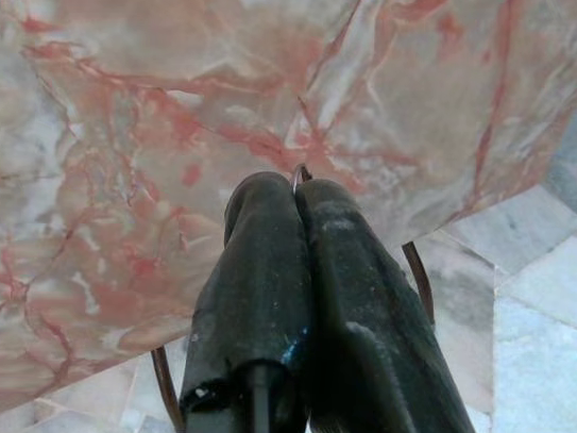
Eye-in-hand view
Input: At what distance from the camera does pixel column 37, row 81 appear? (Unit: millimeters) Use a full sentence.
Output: From where the picture was taken, pixel column 37, row 81 is about 283 millimeters away.
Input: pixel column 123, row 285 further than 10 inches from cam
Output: yes
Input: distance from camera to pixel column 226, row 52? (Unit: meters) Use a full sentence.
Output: Pixel column 226, row 52 lies at roughly 0.326 meters from the camera.
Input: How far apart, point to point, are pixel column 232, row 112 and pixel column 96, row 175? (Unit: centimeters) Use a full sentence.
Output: Taking depth into account, pixel column 232, row 112 and pixel column 96, row 175 are 12.7 centimeters apart.
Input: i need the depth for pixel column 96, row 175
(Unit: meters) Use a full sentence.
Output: In this image, the depth of pixel column 96, row 175 is roughly 0.348 meters.
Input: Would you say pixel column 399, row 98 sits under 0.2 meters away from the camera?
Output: no
